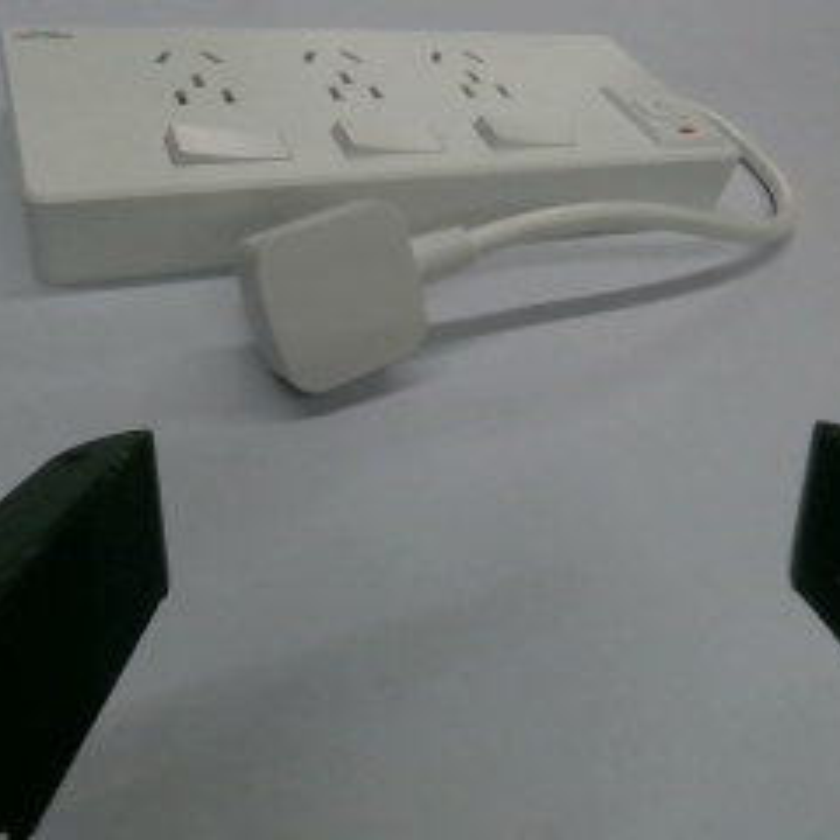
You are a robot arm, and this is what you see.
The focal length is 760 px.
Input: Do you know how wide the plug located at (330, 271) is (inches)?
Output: 1.5 in
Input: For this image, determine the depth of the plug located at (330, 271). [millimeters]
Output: 161 mm
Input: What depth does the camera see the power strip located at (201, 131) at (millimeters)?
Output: 191 mm
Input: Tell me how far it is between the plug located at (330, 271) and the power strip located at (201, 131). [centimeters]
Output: 6.2 cm
